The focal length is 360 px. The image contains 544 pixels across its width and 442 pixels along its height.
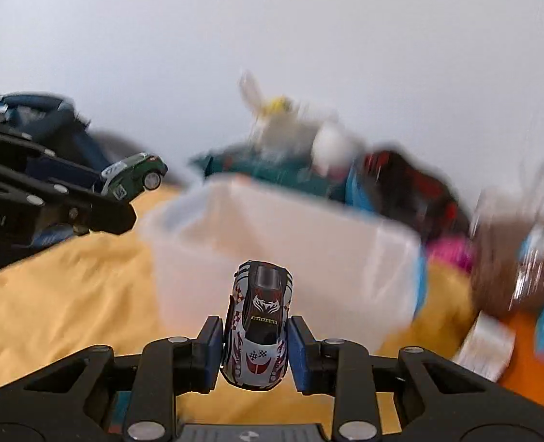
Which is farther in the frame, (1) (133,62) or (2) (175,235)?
(1) (133,62)

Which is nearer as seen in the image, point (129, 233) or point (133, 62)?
point (129, 233)

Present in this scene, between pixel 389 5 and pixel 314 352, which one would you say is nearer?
pixel 314 352

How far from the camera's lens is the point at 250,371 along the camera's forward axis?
0.371 ft

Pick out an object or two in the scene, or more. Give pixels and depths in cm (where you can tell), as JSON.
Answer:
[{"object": "green car", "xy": [136, 173]}, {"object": "yellow cloth", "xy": [17, 303], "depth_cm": 34.6}, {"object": "white translucent plastic bin", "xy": [287, 250], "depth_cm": 43.9}]

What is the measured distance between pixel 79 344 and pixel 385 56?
644 mm

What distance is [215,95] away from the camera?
0.768 metres

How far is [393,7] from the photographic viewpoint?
0.537m

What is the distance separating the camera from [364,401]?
0.211 ft

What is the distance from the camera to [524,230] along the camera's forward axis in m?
0.430

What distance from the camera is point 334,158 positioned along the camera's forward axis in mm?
634

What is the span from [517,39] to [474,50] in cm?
8.8

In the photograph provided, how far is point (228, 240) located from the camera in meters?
0.460

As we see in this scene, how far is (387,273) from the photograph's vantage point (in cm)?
39.1

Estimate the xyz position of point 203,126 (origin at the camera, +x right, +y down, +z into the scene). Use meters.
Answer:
(-0.159, -0.221, 0.816)

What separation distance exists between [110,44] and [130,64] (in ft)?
0.319

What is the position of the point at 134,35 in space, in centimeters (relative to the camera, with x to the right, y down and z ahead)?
(-33.9, -47.2, 77.5)

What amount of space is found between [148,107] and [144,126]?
0.180ft
